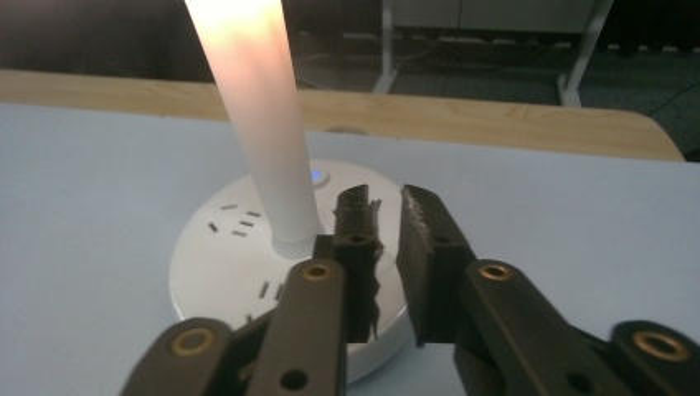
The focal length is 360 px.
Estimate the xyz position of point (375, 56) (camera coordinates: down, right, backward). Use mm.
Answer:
(-739, 137, -1880)

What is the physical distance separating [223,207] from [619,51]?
2.15 meters

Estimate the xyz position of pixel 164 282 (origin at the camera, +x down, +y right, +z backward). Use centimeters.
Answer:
(4.4, -9.5, -18.4)

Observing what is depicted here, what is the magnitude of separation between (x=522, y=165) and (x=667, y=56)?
2.04 m

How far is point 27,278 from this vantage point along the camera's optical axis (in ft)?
0.63

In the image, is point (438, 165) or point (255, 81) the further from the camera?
point (438, 165)

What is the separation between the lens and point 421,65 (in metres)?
1.75

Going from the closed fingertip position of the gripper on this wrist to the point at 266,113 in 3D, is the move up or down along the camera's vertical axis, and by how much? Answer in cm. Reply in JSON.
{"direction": "up", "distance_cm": 3.2}

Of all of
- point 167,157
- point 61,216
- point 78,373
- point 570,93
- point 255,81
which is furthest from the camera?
point 570,93

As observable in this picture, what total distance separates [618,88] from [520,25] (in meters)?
0.48

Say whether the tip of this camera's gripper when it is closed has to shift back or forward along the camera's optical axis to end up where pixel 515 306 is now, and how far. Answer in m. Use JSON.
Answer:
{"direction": "back", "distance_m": 0.052}

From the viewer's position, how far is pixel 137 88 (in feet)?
1.27

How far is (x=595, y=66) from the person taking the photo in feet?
5.29

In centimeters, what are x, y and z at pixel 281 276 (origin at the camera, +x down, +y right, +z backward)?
(3.2, -2.8, -14.8)

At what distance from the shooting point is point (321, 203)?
178 millimetres

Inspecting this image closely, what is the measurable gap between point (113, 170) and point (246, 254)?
0.16m

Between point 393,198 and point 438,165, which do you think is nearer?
point 393,198

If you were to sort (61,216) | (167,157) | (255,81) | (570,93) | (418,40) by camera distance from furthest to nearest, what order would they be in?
(418,40) → (570,93) → (167,157) → (61,216) → (255,81)

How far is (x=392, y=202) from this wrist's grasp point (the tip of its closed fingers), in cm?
6.5

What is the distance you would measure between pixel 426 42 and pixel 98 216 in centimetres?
181.2

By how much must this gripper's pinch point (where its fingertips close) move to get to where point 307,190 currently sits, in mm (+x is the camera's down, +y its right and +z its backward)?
(-9, -25, -24)

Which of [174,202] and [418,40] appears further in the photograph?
[418,40]

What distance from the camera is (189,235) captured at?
6.55 inches

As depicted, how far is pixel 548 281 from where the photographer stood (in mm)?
173

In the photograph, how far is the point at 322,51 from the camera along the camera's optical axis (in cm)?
184.7

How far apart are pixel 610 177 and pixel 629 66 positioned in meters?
1.85

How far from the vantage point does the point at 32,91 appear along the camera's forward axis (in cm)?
39.2
